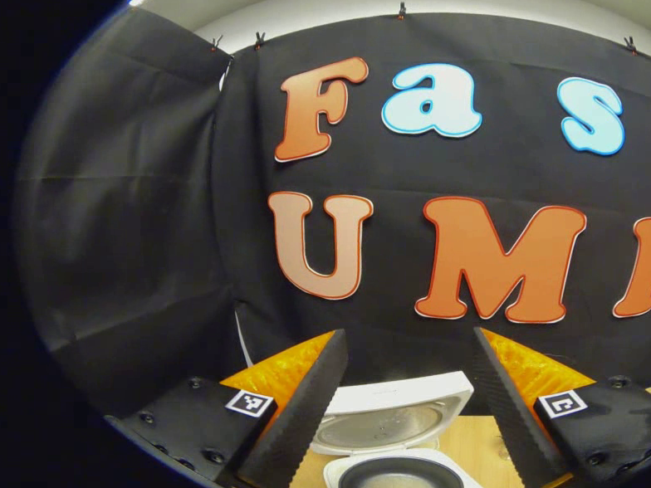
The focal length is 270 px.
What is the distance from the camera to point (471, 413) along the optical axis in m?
0.550

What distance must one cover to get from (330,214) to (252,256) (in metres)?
0.352

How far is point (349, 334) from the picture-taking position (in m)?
0.695

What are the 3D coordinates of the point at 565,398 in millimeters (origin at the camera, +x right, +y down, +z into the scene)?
(72, 65, 46)

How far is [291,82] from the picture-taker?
2.167 feet

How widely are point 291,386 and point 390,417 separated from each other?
24.1 centimetres

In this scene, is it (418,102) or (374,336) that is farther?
(374,336)

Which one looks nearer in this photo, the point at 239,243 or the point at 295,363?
the point at 295,363

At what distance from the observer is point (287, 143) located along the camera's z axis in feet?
2.255

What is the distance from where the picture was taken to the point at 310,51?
62.6cm

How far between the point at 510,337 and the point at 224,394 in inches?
25.00

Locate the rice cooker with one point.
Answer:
(400, 467)

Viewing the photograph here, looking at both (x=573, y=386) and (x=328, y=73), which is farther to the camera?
(x=328, y=73)

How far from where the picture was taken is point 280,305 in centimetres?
87.5

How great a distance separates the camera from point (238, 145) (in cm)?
79.6

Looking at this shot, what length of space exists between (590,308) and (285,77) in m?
1.124

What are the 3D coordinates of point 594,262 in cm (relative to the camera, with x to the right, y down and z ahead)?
(57.0, 6.5, 35.1)

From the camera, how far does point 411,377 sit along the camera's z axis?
62.4 centimetres
